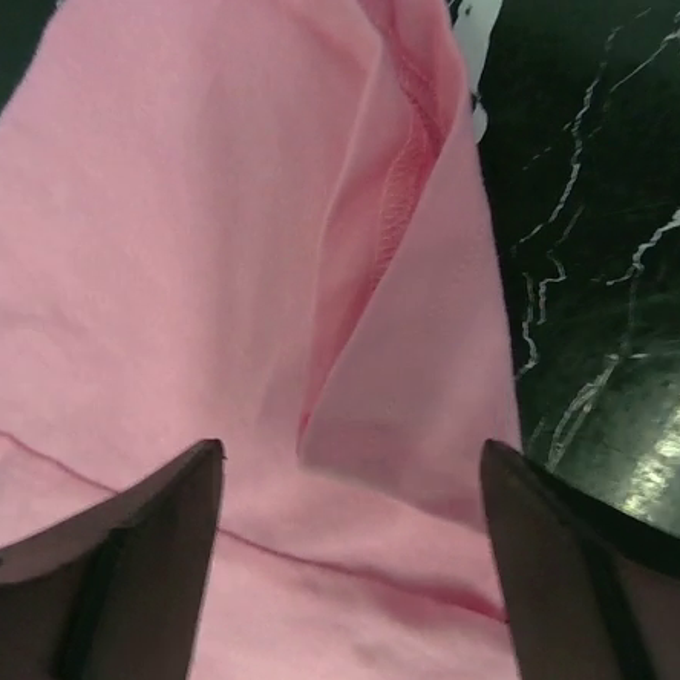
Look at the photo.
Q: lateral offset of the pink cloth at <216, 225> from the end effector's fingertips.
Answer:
From here, 34 millimetres to the left.
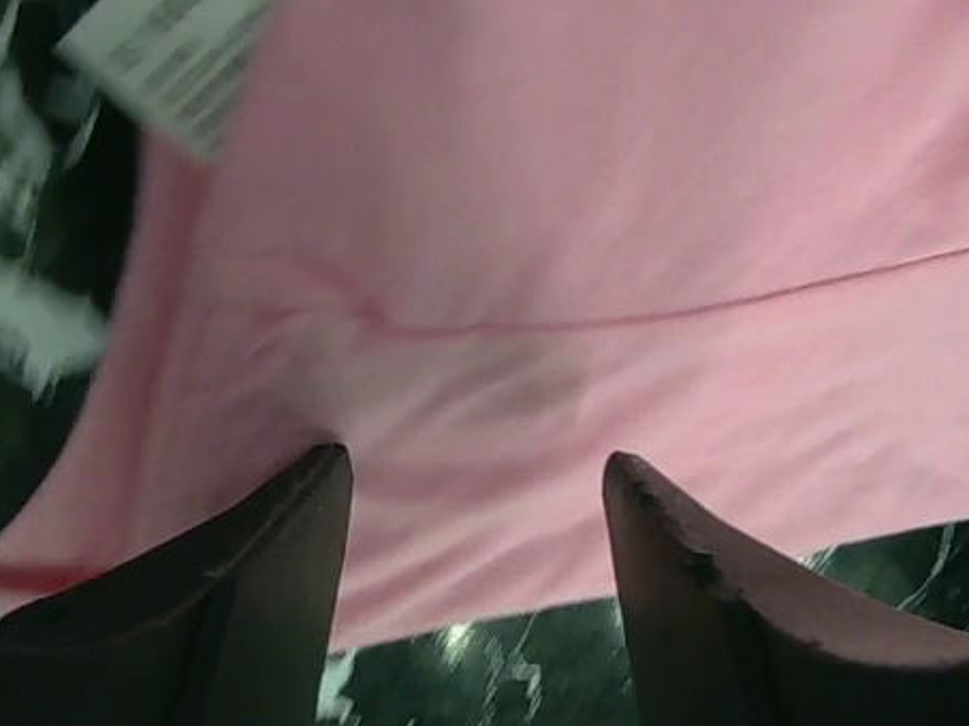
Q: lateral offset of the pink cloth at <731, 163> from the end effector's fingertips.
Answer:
From here, 46 millimetres to the right.
